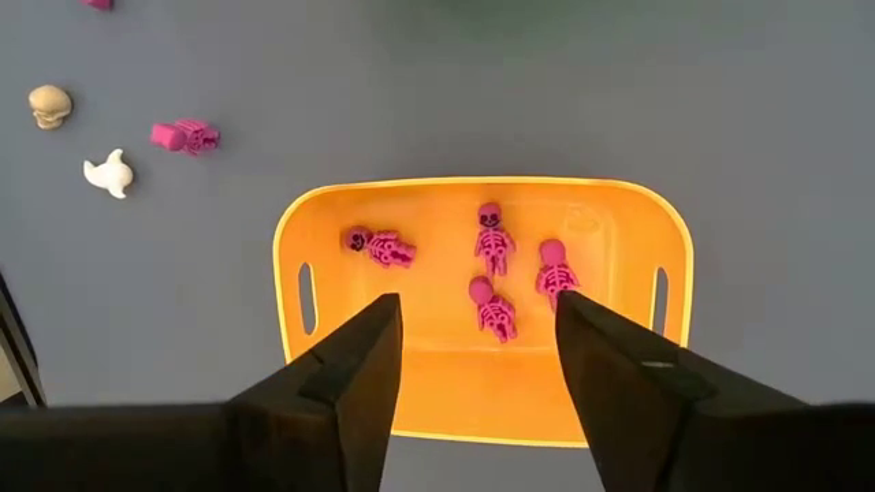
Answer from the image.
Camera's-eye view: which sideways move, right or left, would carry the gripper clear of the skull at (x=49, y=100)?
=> right
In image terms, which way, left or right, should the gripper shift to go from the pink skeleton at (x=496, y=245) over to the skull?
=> left
